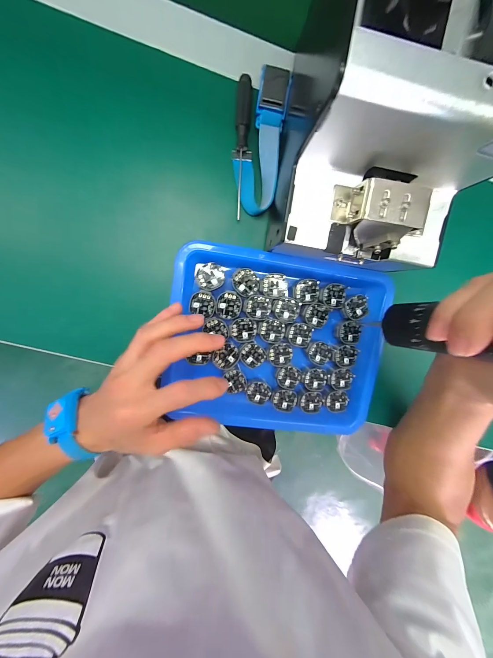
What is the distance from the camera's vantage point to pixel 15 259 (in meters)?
0.41

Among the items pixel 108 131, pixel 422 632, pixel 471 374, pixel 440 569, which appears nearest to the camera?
pixel 471 374

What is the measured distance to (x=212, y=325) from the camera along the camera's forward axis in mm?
252

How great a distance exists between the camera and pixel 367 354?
0.26 meters

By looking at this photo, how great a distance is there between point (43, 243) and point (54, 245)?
2.0 centimetres

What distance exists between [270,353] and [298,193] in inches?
5.80

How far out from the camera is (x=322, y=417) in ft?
0.90

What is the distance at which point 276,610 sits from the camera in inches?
7.67

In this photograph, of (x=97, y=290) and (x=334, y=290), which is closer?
(x=334, y=290)

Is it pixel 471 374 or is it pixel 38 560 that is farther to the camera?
pixel 38 560

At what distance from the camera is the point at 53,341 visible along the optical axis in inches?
20.26

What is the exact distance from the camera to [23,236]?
1.385ft

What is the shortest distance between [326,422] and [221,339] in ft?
0.52

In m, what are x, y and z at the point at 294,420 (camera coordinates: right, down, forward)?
(0.052, 0.100, 0.274)

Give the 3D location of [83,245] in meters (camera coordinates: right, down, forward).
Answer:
(-0.342, -0.175, 0.530)

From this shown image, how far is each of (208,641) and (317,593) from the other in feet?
0.30

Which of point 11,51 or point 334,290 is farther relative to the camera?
point 11,51

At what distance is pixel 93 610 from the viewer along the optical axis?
17.9 cm

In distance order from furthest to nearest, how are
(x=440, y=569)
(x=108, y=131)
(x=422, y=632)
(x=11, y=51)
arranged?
(x=108, y=131)
(x=11, y=51)
(x=440, y=569)
(x=422, y=632)

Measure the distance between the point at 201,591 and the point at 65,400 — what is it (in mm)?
200

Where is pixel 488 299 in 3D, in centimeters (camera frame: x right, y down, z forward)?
(12.3, -1.5, 12.8)

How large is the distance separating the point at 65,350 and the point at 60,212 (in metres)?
0.28

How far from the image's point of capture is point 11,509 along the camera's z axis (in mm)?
249
